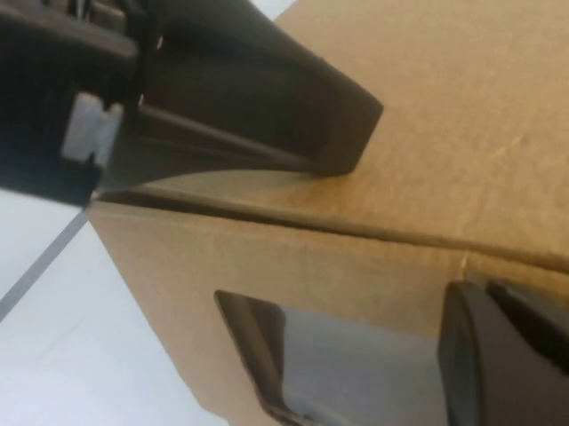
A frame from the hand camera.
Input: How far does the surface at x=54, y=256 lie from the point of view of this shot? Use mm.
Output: 604
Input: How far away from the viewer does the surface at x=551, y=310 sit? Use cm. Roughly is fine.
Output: 9
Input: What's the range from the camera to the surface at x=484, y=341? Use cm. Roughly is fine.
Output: 8
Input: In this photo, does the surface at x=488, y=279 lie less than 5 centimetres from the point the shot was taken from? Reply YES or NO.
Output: NO
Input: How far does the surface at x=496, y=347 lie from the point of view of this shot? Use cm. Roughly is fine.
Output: 7
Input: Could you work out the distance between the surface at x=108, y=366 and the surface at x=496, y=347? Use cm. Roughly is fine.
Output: 45
